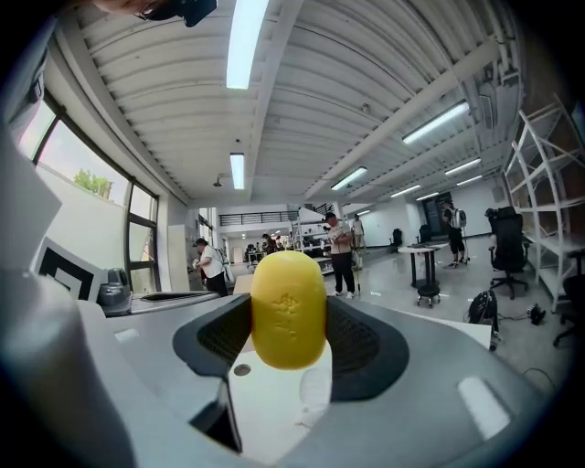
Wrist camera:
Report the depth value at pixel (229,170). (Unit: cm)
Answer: ~244.3 centimetres.
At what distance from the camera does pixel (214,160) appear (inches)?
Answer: ~80.6 inches.
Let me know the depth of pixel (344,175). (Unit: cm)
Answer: ~324.5 centimetres.
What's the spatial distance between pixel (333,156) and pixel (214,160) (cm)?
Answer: ~216.9 centimetres.
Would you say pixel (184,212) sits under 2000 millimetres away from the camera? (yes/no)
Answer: No.
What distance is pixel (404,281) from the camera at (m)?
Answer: ~2.152 metres.
